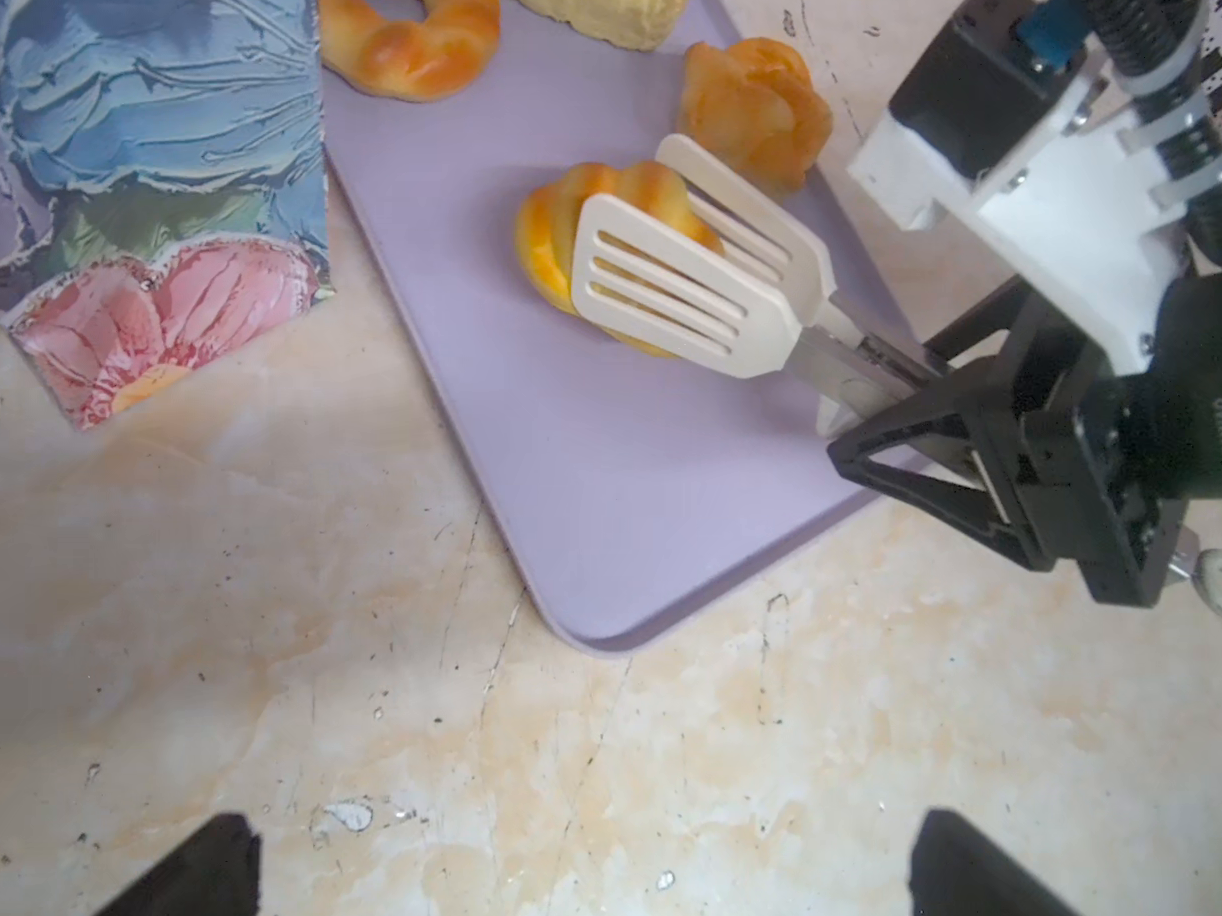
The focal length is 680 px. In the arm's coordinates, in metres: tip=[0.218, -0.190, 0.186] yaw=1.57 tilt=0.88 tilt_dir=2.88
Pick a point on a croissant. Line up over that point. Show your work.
Croissant: pixel (550, 230)
Where the gripper would land: (431, 795)
Gap right in the image ≈ 0.029 m
Gap up in the image ≈ 0.209 m
Image right, in the arm's axes = (cos(yaw), sin(yaw)) = (cos(1.57), sin(1.57)) = (0.001, 1.000)
Image up, in the arm's axes = (-sin(yaw), cos(yaw)) = (-1.000, 0.001)
Move = gap right * image right + gap up * image up = 0.029 * (0.001, 1.000) + 0.209 * (-1.000, 0.001) = (-0.209, 0.029) m
Goal = tip + move = (0.218, -0.190) + (-0.209, 0.029) = (0.009, -0.161) m
Length of the move = sqrt((-0.209)^2 + 0.029^2) = 0.211 m
Already lined up (within 0.02 m)? 0.211 >= 0.02, so no
